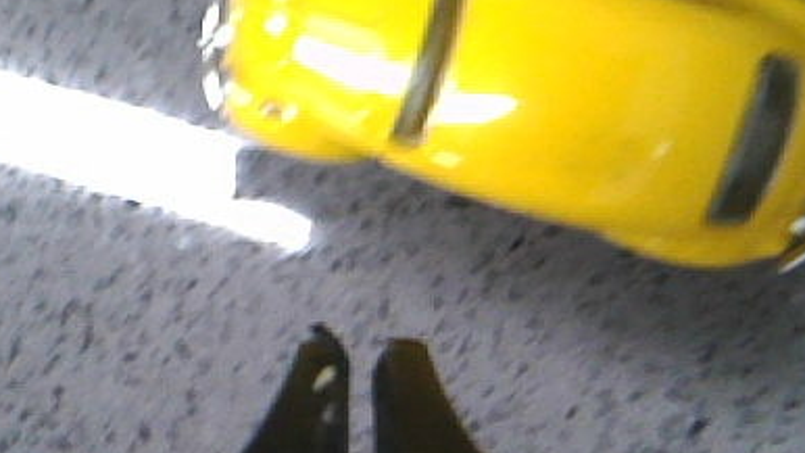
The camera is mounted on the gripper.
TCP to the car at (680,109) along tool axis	4.5 centimeters.
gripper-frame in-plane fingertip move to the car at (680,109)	4.9 centimeters right / 2.2 centimeters up.
